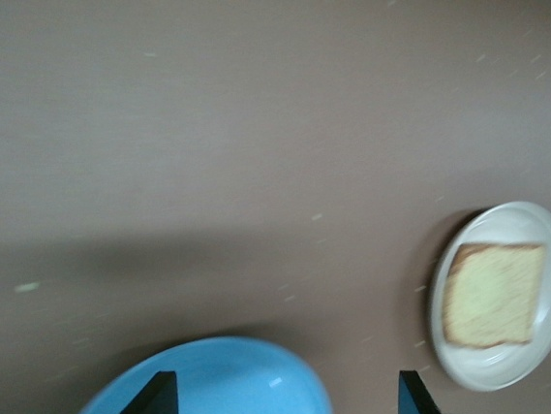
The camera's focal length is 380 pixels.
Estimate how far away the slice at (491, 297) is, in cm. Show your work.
True size ≈ 10.8 cm
Opposite edges: (483, 347), (500, 244)
Apparent size = √((500 − 483)² + (347 − 244)²) = 104 px
Depth = focal length × true size / apparent size = 380 × 10.8 / 104 = 39.5 cm
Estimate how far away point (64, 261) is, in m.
0.247
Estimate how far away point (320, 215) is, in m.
0.319
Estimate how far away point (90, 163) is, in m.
0.247
